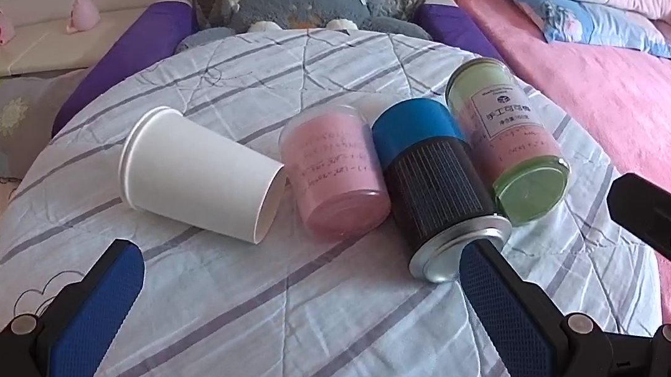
[request] Suppose a hand passes sideways just in front of the lens, blocking the black-and-blue can @ (440, 201) later than the white paper cup @ (184, 173). From which side, left or right, did it enter?
[reply] Left
[request] Which vertical edge of the frame is the closest one to the black-and-blue can @ (440, 201), right or left?
[reply] Right
[request] Moving the center of a region of interest from the pink cup @ (326, 147) over to the white paper cup @ (184, 173), is the horizontal move to the left or right?
[reply] Left
[request] Panning which way, left or right, would be a mistake if you want the grey plush pillow @ (1, 125) centred in the shot?
[reply] Right
